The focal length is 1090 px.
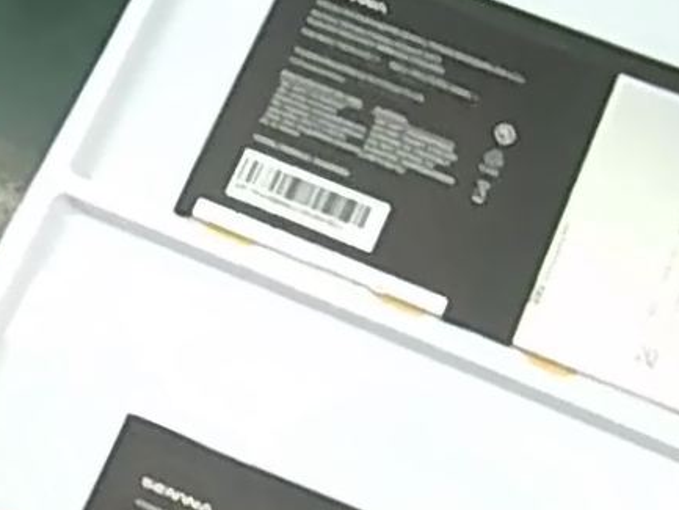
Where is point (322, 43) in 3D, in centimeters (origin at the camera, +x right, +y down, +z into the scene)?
(-0.5, -5.9, 31.0)

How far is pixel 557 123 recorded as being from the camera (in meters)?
0.30

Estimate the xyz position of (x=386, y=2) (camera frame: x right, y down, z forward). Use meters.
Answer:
(0.013, -0.071, 0.313)

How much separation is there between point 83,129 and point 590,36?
143 mm

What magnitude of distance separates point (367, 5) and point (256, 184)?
0.201 ft

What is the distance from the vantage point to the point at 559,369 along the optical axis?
0.28m

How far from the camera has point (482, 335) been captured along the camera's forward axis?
28.6 cm

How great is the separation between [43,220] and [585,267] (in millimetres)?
145

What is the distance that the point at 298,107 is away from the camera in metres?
0.30

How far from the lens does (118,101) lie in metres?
0.30

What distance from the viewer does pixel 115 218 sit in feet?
0.96

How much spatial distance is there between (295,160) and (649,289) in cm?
10.1

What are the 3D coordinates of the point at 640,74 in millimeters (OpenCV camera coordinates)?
(83, -50, 307)

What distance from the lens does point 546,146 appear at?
0.984 ft

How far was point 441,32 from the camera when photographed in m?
0.31

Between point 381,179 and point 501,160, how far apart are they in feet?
0.11

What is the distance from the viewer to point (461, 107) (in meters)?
0.30

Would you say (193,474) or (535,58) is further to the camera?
(535,58)

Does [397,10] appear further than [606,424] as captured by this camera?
Yes
